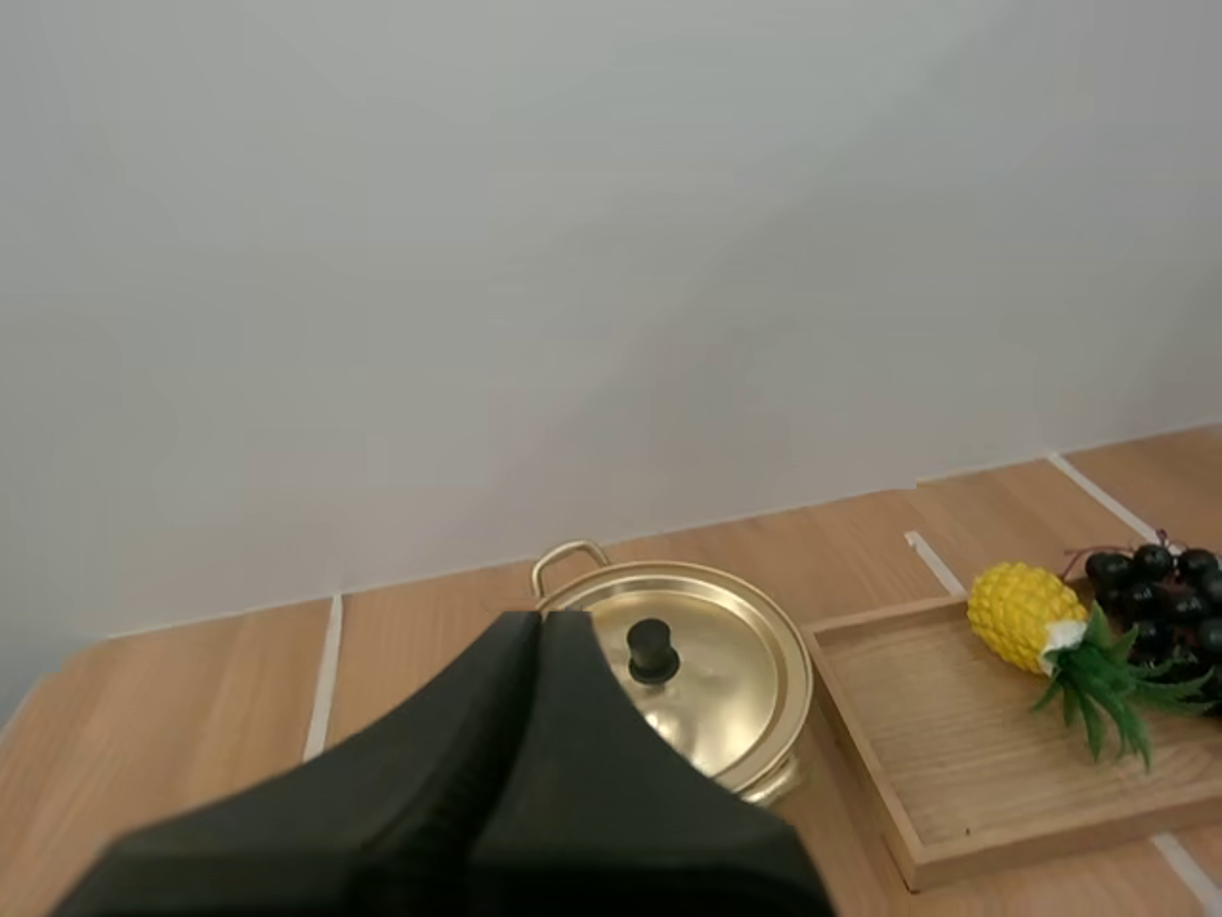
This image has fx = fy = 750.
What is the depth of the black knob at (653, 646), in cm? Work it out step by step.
Physical span ≈ 3.3 cm
Opposite edges: (653, 619), (653, 682)
Span in pixels = 682 - 619 = 63 px
Depth = focal length × physical span / span in pixels = 750 × 3.3 / 63 = 39.3 cm
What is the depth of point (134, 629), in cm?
57.1
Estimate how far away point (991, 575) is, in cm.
45.3
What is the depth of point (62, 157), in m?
0.40
